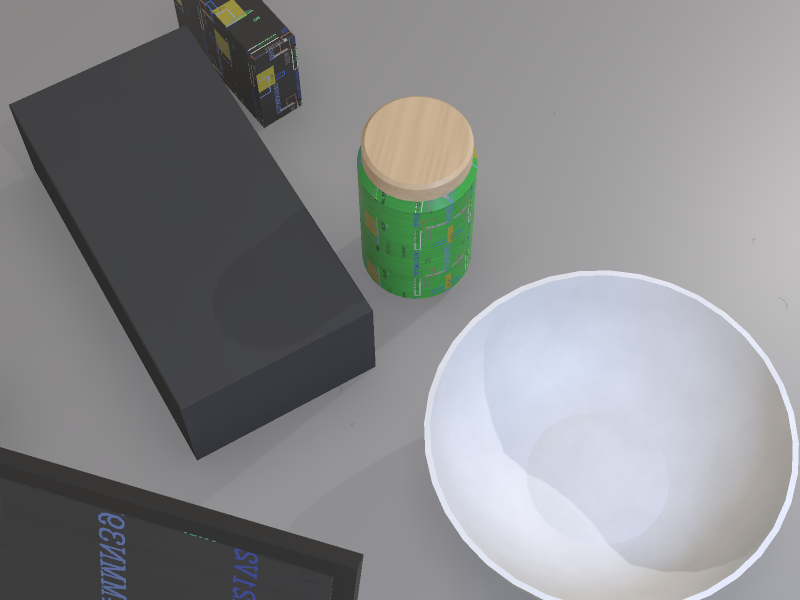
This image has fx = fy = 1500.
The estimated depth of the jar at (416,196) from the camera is 76.5 centimeters.
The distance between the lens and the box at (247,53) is 86.3 centimeters.
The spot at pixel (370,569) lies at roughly 78.7 centimeters from the camera.
